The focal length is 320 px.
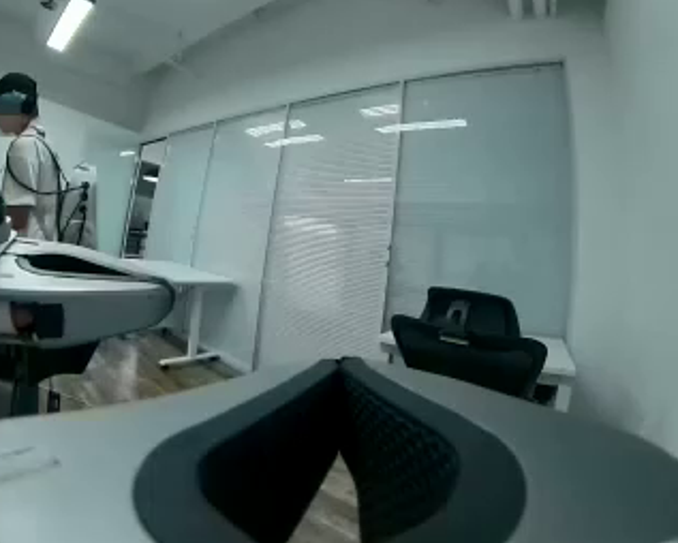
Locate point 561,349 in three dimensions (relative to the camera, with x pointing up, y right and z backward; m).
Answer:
(-0.451, 1.158, -1.527)

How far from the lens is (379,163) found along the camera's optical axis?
232.2 cm

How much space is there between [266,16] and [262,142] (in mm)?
1650

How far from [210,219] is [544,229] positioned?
3165mm

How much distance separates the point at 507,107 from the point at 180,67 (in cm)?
425.9

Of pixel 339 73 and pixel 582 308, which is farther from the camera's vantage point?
pixel 339 73

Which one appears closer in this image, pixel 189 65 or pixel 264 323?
pixel 264 323

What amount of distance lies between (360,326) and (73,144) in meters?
4.87

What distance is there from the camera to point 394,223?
2.27 m

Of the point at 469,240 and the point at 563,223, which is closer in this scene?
the point at 563,223

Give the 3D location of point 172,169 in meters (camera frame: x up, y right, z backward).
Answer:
(1.303, -2.267, -3.943)

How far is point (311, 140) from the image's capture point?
2678 millimetres

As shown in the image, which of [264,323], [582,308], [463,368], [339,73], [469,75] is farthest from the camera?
[264,323]

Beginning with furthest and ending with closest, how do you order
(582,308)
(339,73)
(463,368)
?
(339,73), (582,308), (463,368)

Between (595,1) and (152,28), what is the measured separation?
15.212 ft

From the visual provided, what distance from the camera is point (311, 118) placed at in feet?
8.80

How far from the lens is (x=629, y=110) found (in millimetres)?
1225

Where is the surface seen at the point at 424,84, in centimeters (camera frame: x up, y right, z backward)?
(137.8, 64.6, -210.3)

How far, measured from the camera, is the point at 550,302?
174.2 centimetres

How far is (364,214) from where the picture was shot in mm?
2395

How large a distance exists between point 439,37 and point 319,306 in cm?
234.3

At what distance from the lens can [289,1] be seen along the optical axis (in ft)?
8.94

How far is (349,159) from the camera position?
8.085 ft
